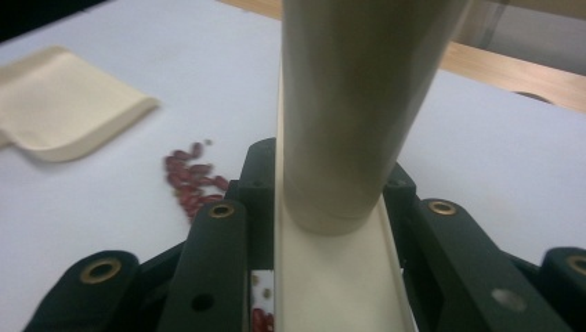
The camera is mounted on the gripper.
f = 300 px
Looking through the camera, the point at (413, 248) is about 7.5 cm away.
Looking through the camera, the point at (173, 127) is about 26.3 cm away.
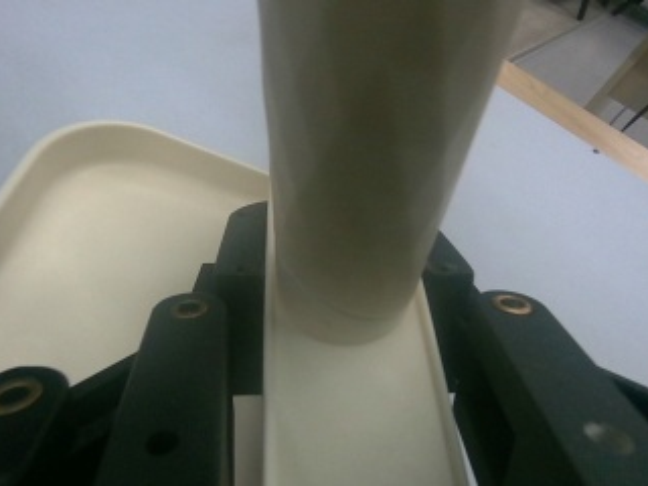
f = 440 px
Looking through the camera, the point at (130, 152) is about 16.6 cm away.
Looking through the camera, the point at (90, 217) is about 15.6 cm away.
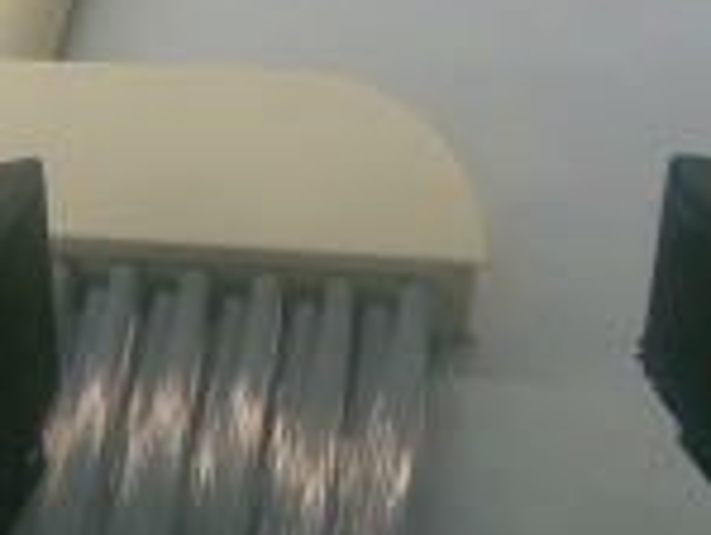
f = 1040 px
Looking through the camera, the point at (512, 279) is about 15.7 cm away.
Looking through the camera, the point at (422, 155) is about 14.0 cm away.
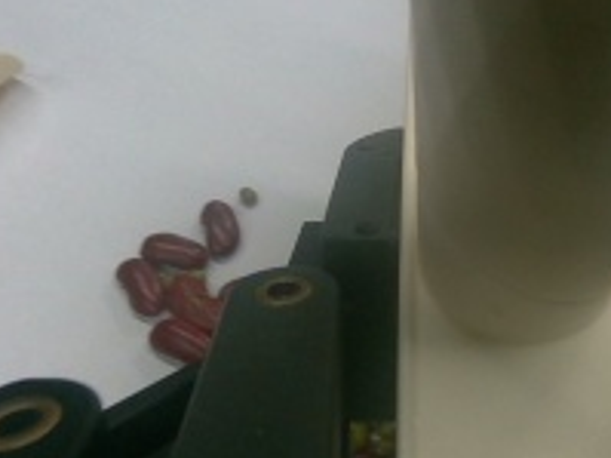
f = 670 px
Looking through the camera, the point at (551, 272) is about 6.7 cm away.
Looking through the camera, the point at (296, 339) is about 6.8 cm away.
